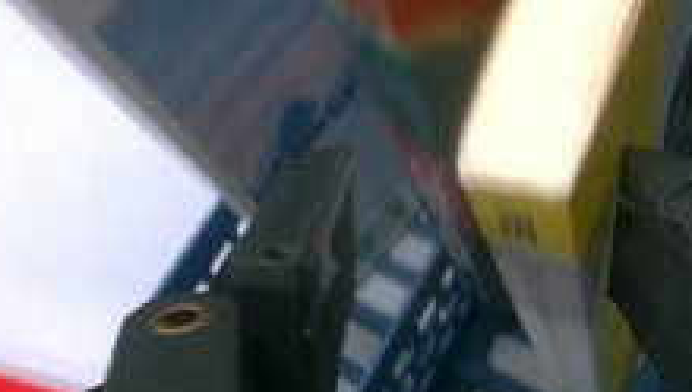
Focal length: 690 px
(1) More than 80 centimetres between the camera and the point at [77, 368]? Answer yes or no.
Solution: No.
